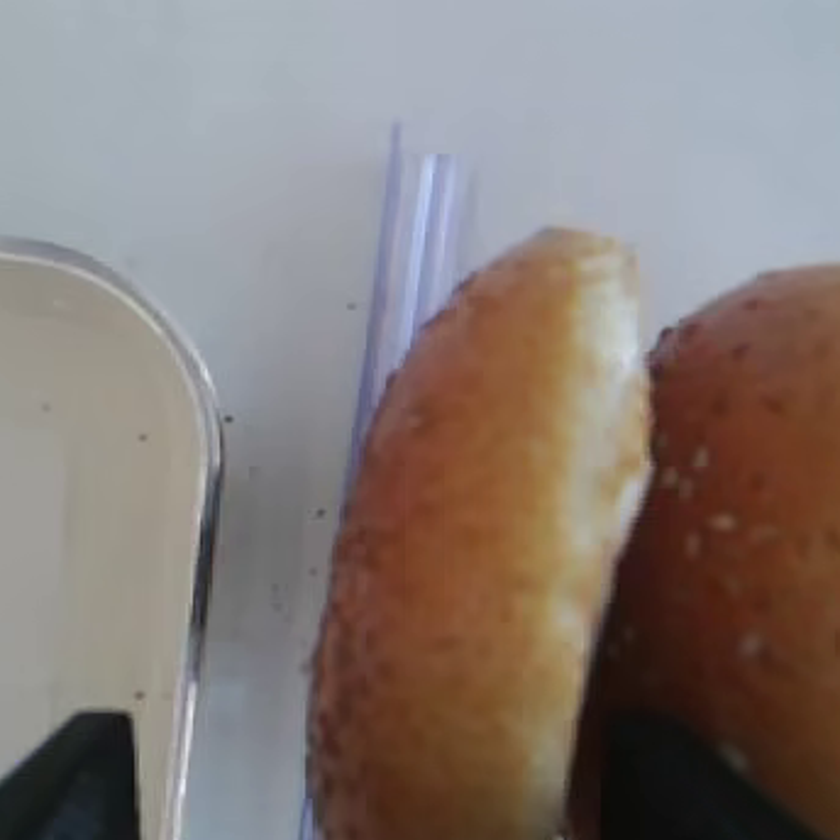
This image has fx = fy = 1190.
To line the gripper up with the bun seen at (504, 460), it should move 0.5 inches right and 1.5 inches up.
